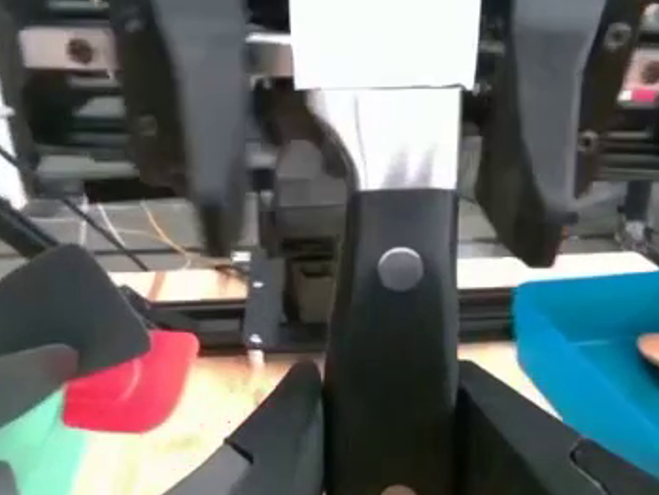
### Which is the more distant of the point at [571, 482] and the point at [10, 382]?
The point at [10, 382]

### At what distance from the camera does the point at [282, 458] appear, in inches?
~2.7 inches

### Say the depth of the point at [36, 331]. Use inches.
~13.8 inches

### Tell me how far into the scene the point at [429, 191] sits, measured from the camera. Use inches.
~3.5 inches

### how far is it the point at [571, 482] to the point at [36, 331]
Use inches.
~13.7 inches

### How far from the camera would you say the point at [244, 331] is, in inches?
~21.5 inches

### does the point at [546, 133] sit further than 1.7 inches away from the lens
Reply YES or NO.
YES

